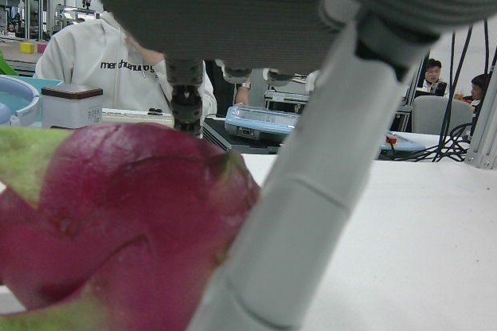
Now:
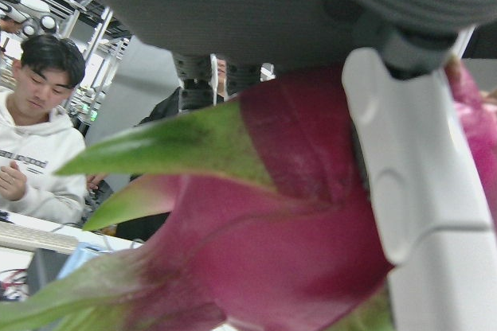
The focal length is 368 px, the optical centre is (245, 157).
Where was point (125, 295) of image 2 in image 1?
out of view
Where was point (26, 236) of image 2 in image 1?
hidden
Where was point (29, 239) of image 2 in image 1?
hidden
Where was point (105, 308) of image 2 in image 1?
out of view
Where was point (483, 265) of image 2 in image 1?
out of view
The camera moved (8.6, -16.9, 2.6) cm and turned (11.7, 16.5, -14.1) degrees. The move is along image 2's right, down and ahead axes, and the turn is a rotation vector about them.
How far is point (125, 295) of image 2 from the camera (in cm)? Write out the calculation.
Same point in image 1: out of view, so can't triangulate
Estimated depth ~ 11.6 cm
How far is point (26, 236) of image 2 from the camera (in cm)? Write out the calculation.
Same point in image 1: hidden, so can't triangulate
Estimated depth ~ 88.1 cm
